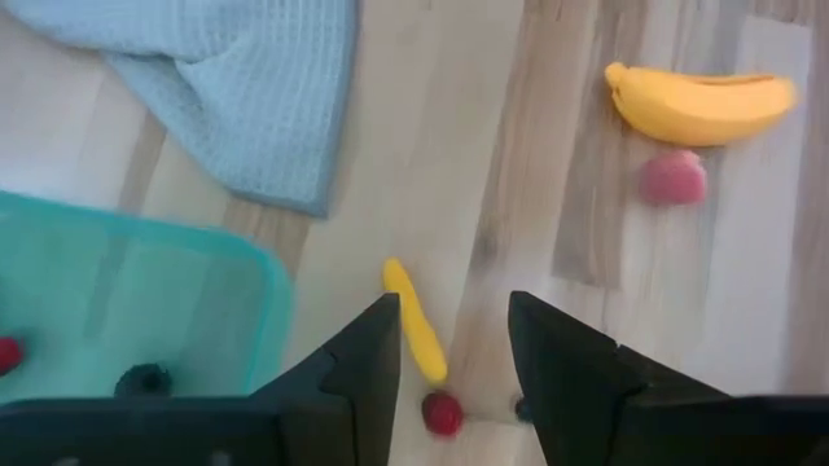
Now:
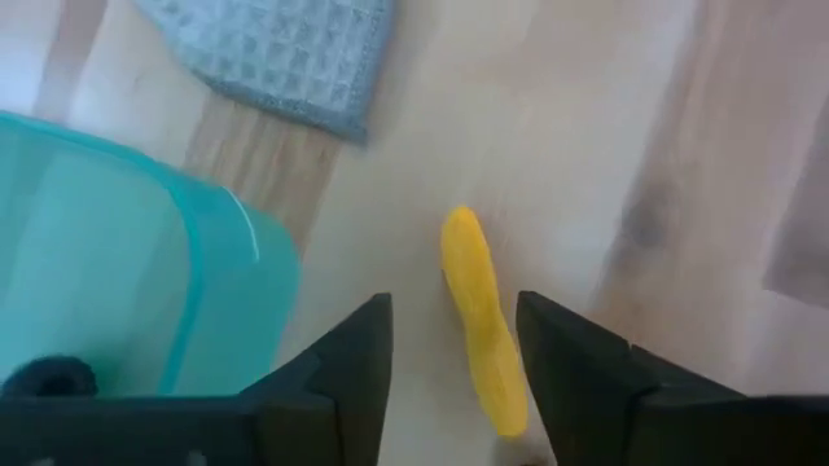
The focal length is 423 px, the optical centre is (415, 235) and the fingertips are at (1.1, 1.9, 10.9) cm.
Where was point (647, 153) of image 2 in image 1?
[482, 209]
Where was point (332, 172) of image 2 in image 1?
[307, 238]
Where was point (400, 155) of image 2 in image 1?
[346, 226]
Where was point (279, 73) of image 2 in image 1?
[275, 184]
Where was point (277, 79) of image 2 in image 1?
[274, 187]
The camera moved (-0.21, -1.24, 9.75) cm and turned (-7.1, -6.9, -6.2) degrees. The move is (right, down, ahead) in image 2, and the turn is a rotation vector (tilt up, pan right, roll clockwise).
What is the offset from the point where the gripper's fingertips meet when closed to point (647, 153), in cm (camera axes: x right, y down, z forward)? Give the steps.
Same point in image 1: (482, 209)
Lens distortion: small
Corrected for the turn = (482, 209) rotated by (7.1, 6.9, 6.2) degrees = (542, 165)
Parallax in x = 542 − 647 = -105 px
Pixels from centre = 542 − 415 = 127 px
Depth = (focal length × move right − pixels from centre × move ahead) / parallax = (423 × (-0.21) − 127 × 9.75) / (-105) = (-88.83 − 1238.25) / (-105) = -1327.08 / (-105) = 12.6 cm
Right of the camera = (x − centre x) × depth / focal length = (647 − 415) × 12.6 / 423 = 6.9 cm
Down from the camera = (y − centre y) × depth / focal length = (153 − 235) × 12.6 / 423 = -2.4 cm
From the fingertips = (right, down, depth) − fingertips = (6.9, -2.4, 12.6) − (1.1, 1.9, 10.9) = (5.8, -4.3, 1.7) cm
Between the fingers? no
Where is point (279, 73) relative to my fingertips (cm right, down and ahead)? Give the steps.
Same point in image 1: (275, 184)
Lens distortion: small
Corrected for the turn = (275, 184) rotated by (7.1, 6.9, 6.2) degrees = (336, 120)
Parallax in x = 336 − 279 = 57 px
Pixels from centre = 336 − 415 = -79 px
Depth = (focal length × move right − pixels from centre × move ahead) / parallax = (423 × (-0.21) − (-79) × 9.75) / 57 = (-88.83 − (-770.25)) / 57 = 681.42 / 57 = 12.0 cm
Right of the camera = (x − centre x) × depth / focal length = (279 − 415) × 12.0 / 423 = -3.9 cm
Down from the camera = (y − centre y) × depth / focal length = (73 − 235) × 12.0 / 423 = -4.6 cm
From the fingertips = (right, down, depth) − fingertips = (-3.9, -4.6, 12.0) − (1.1, 1.9, 10.9) = (-5.0, -6.5, 1.1) cm
Between the fingers? no
